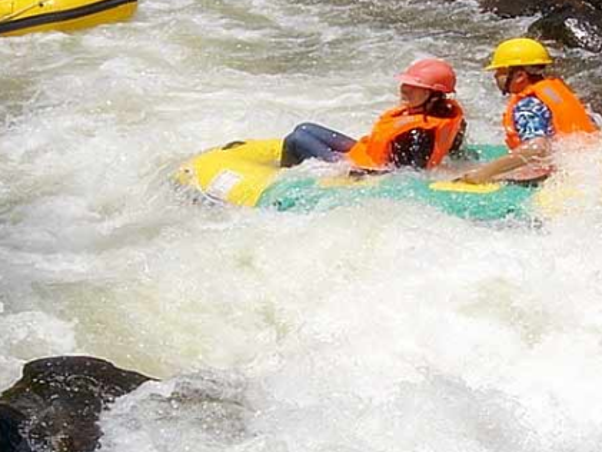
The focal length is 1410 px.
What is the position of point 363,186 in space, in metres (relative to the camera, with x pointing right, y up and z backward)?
(0.32, 0.20, -7.05)

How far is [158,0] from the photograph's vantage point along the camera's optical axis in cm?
1171

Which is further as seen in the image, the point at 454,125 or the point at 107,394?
the point at 454,125

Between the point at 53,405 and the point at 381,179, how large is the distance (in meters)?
2.46

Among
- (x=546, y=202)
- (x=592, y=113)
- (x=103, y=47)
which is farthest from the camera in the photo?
(x=103, y=47)

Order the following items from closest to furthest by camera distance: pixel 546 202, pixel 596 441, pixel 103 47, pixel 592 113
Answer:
pixel 596 441 < pixel 546 202 < pixel 592 113 < pixel 103 47

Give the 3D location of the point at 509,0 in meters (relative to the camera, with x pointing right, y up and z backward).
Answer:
(1.63, 1.75, -10.97)

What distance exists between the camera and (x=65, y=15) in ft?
34.9

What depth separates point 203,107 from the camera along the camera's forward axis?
912 centimetres

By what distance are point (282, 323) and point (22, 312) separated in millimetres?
1159

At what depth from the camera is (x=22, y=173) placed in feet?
26.6

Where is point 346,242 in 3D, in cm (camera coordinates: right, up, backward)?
(22, -8, -674)

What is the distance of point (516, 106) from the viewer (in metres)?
7.05

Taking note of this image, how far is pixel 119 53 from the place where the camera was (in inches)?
407

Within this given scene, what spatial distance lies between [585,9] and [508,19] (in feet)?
2.29

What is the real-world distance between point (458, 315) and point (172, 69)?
440 centimetres

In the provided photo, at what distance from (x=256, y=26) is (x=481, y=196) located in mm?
4574

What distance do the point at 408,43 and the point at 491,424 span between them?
553cm

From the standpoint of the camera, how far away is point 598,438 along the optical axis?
510cm

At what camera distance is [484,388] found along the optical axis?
5.51 m

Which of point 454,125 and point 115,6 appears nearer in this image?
point 454,125

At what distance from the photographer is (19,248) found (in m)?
7.04

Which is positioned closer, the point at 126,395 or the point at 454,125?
the point at 126,395
